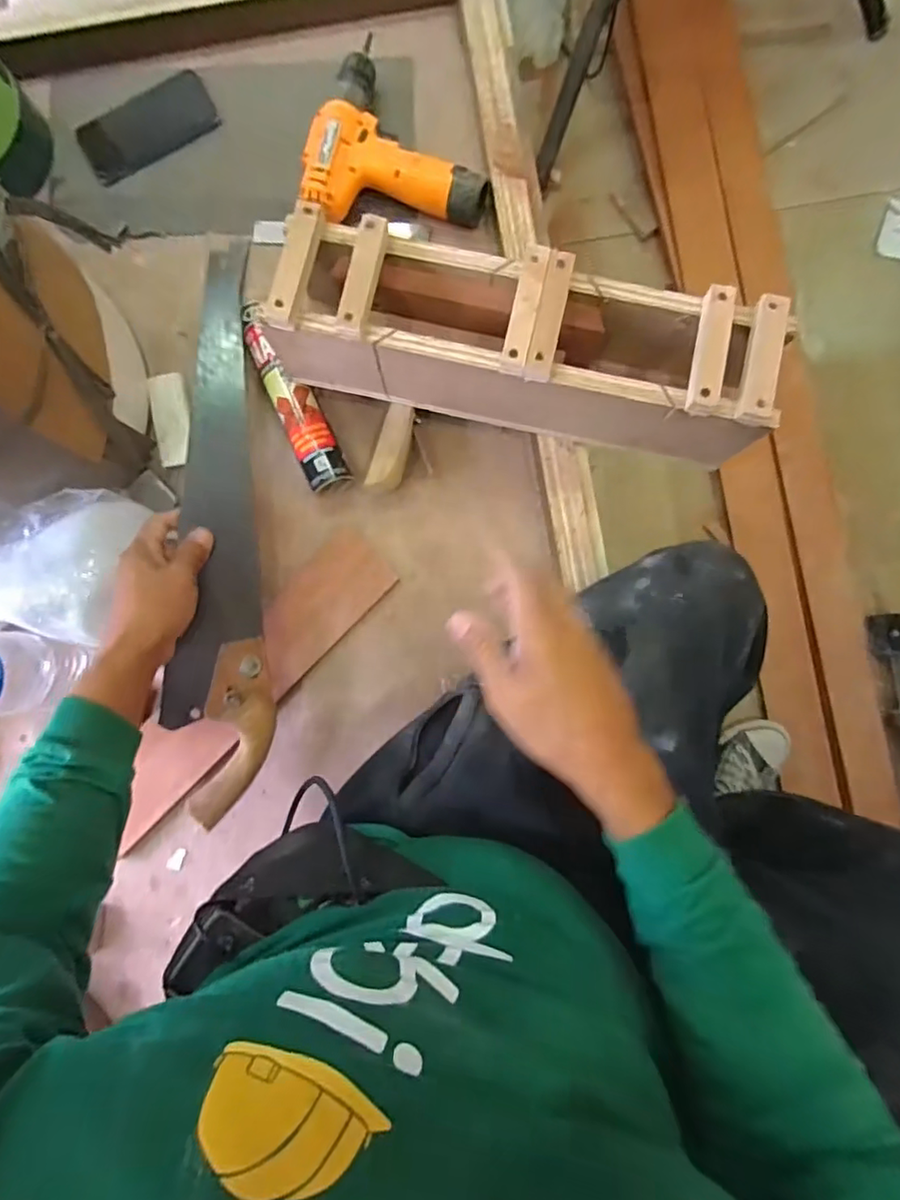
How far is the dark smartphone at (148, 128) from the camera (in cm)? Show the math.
Edge pixels: (87, 160), (209, 94)
True span across the line of sight ≈ 15.7 cm
Apparent span = √((209 − 87)² + (160 − 94)²) = 139 px
Focal length ≈ 580 px
Depth = focal length × true span / apparent span = 580 × 15.7 / 139 = 65.5 cm
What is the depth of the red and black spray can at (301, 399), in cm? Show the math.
Edge pixels: (248, 306), (333, 485)
True span across the line of sight ≈ 21.3 cm
Apparent span = √((333 − 248)² + (485 − 306)²) = 198 px
Depth = focal length × true span / apparent span = 580 × 21.3 / 198 = 62.4 cm
